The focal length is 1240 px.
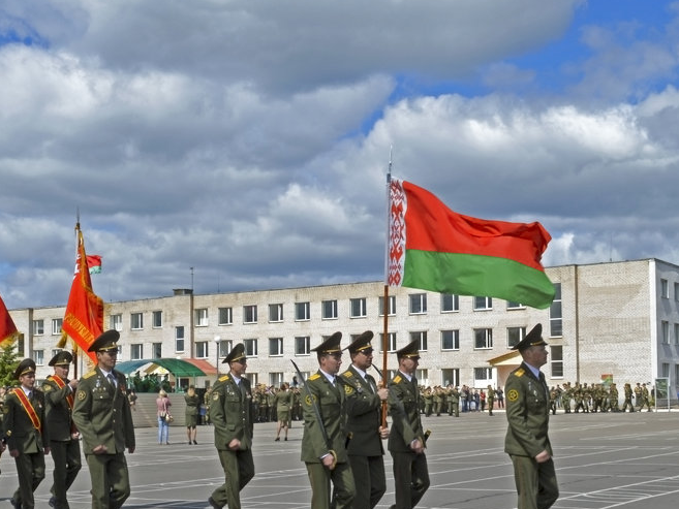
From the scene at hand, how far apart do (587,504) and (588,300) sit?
64.7 m

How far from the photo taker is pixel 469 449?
29.4m

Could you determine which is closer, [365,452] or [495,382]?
[365,452]

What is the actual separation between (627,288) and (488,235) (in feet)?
213

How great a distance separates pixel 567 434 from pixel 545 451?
28.4 meters

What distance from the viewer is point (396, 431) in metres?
12.4

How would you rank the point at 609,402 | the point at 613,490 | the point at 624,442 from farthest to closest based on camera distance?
1. the point at 609,402
2. the point at 624,442
3. the point at 613,490

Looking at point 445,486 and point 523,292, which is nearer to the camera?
point 523,292

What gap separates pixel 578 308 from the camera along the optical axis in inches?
3110

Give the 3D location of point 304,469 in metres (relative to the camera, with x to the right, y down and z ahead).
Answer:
(-0.63, 3.87, 22.27)

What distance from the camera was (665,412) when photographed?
216 feet

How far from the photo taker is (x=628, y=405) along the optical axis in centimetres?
6984

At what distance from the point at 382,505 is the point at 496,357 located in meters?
64.5

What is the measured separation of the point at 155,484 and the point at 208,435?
22403 mm

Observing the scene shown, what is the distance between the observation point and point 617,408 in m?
71.5

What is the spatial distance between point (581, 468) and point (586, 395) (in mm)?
48561

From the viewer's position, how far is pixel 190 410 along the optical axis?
3608 centimetres

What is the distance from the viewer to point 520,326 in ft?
260

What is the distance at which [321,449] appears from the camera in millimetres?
10800

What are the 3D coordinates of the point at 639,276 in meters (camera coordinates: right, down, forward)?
(18.45, 1.34, 77.29)

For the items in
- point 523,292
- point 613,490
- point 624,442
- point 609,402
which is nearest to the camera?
point 523,292

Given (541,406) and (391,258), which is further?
(391,258)

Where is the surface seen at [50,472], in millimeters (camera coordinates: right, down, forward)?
(-5212, 3932, 22083)
